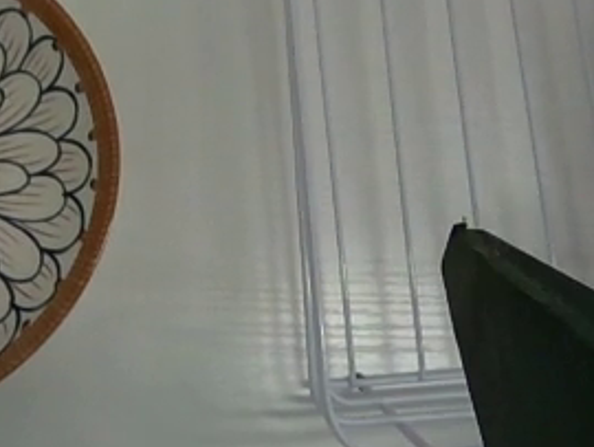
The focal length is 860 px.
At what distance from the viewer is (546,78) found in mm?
412

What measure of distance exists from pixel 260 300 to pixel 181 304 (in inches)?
1.33

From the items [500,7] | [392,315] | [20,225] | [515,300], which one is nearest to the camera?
[515,300]

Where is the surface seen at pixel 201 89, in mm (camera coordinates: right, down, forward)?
(-43, -61, 384)

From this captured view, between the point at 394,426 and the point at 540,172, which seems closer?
the point at 394,426

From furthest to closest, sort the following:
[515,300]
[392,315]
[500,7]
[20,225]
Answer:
[500,7], [392,315], [20,225], [515,300]

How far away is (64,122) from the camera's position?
35.6 cm

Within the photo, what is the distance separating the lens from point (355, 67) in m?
0.40

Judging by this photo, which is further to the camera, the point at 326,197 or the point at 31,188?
the point at 326,197

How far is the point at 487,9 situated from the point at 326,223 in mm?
132

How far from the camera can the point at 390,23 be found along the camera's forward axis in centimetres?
40.4

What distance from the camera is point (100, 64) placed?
35.0cm

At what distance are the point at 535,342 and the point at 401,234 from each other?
0.28 m

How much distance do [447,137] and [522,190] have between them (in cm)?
4.1

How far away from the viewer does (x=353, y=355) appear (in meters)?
0.37

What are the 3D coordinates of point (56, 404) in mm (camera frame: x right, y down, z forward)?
(-99, 73, 353)

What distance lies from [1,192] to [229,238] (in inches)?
3.93

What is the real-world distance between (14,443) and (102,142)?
127 millimetres

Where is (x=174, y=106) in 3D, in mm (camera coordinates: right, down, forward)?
(-55, -52, 381)

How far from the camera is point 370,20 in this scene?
15.87 inches

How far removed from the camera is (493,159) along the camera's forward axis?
0.40m

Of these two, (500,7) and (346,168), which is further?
(500,7)

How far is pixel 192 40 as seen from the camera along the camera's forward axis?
38.7 cm
